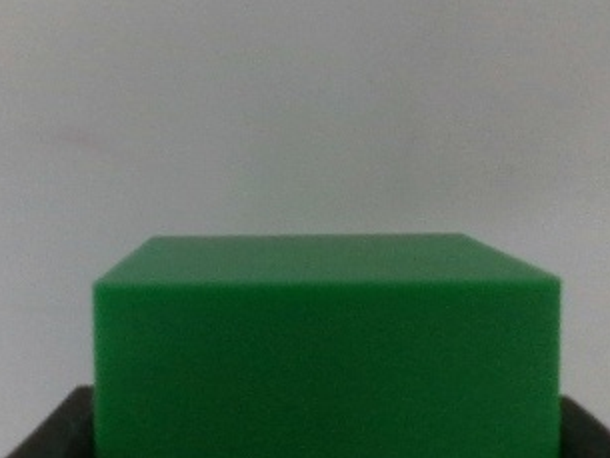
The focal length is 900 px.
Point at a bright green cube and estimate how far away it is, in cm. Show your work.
Position in the image: (325, 407)
Edge pixels: (95, 405), (557, 405)
Apparent size = 557 - 95 = 462 px
Physical size: about 5.0 cm
Depth = focal length * physical size / apparent size = 900 * 5.0 / 462 = 9.7 cm
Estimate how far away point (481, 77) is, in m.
0.187
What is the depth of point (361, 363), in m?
0.096
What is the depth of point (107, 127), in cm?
18.8
